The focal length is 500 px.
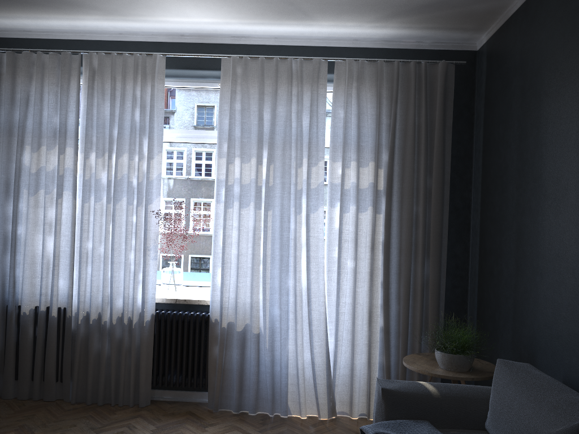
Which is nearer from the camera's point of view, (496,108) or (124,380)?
(496,108)

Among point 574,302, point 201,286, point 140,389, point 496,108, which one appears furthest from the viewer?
point 201,286

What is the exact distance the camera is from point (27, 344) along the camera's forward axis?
3.97 m

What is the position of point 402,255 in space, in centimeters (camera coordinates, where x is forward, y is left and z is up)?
(388, -87, -23)

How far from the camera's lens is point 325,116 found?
4315mm

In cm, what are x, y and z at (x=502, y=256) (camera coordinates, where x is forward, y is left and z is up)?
(340, -144, -22)

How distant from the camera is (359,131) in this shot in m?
3.88

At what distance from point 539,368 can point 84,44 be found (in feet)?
13.4

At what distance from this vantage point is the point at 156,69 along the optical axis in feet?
12.9

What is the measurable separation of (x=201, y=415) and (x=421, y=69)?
3148 mm

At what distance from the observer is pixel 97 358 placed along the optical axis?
13.0 ft

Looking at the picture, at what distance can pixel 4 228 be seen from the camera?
157 inches

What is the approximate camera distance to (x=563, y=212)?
2616mm

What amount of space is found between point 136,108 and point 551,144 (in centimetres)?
294

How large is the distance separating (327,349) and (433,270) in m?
1.02

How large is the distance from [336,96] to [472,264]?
171 cm

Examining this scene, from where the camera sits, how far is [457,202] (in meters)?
4.06

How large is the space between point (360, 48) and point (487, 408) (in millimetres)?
2850

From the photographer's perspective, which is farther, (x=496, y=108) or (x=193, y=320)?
(x=193, y=320)

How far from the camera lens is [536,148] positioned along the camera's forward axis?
9.67 feet

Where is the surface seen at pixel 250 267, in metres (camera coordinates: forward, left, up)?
(3.93, 0.30, -0.33)

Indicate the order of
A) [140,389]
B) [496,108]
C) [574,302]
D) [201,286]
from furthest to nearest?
[201,286] > [140,389] > [496,108] > [574,302]

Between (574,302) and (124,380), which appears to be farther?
(124,380)
